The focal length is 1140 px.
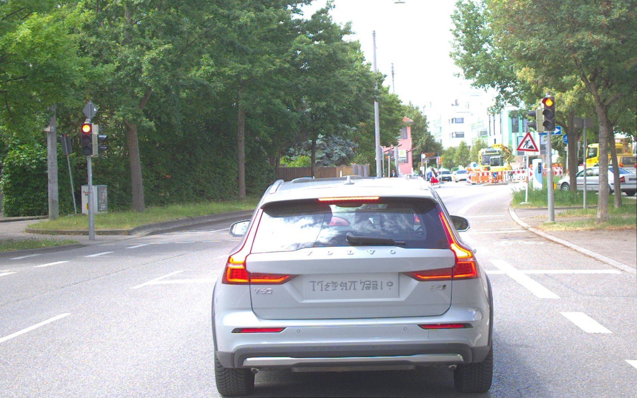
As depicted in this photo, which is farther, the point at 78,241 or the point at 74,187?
the point at 74,187

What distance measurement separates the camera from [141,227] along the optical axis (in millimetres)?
34298

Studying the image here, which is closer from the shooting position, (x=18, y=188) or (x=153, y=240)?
(x=153, y=240)

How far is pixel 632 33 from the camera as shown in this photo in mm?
24691

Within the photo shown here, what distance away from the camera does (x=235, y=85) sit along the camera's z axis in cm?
4748

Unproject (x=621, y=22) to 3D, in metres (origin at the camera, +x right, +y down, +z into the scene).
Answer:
(6.35, -3.57, 23.65)

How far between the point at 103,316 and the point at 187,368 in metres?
4.17

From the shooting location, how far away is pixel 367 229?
8.65 metres

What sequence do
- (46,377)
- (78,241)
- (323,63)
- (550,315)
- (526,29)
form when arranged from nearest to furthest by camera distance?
1. (46,377)
2. (550,315)
3. (526,29)
4. (78,241)
5. (323,63)

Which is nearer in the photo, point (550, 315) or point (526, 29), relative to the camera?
point (550, 315)

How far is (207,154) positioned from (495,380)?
4869 centimetres

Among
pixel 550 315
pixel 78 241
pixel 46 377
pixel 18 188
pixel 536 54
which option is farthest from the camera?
pixel 18 188

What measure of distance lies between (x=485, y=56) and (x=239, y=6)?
355 inches

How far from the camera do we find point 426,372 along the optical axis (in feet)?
23.8

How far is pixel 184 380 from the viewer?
28.3ft

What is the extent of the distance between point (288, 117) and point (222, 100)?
7068 millimetres

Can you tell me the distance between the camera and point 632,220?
26751mm

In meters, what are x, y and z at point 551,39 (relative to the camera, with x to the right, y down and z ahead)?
(5.09, -3.34, 24.59)

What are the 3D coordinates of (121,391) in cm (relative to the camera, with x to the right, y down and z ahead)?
(-142, 142, 829)

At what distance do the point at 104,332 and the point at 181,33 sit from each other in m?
25.0

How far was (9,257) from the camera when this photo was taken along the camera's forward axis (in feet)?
84.7

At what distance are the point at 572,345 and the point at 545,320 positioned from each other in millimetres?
1570

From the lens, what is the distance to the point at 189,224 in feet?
124
